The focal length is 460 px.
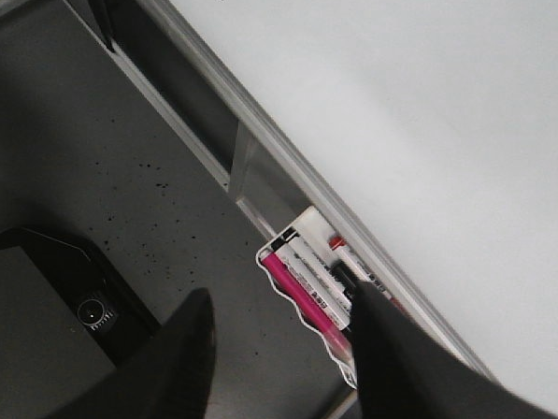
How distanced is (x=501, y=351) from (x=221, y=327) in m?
0.860

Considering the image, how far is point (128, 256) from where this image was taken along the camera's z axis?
3.549 feet

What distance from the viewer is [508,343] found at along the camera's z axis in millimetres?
281

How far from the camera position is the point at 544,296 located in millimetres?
256

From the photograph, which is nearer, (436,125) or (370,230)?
(436,125)

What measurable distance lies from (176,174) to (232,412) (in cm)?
56.9

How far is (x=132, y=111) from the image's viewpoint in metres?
1.155

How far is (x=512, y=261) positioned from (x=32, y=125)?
1145 mm

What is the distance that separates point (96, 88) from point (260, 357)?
2.534 feet

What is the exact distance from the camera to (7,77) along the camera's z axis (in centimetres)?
112.7

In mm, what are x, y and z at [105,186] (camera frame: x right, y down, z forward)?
(-417, -55, 1108)

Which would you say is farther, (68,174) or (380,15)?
(68,174)

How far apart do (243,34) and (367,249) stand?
0.543 feet

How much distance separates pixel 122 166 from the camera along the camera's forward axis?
1.124 metres

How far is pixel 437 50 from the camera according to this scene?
23.3 cm

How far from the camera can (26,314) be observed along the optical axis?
743 mm

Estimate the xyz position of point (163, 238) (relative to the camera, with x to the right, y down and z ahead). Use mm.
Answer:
(-277, 70, 1102)

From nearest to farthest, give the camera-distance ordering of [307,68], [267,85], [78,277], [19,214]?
[307,68] < [267,85] < [78,277] < [19,214]

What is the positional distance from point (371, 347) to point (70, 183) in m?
1.130

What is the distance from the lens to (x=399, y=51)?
0.244m

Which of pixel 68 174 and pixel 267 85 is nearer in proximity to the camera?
pixel 267 85

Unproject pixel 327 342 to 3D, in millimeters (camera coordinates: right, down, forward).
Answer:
(47, 128, 447)

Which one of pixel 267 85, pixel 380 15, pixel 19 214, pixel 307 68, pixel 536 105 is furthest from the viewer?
pixel 19 214
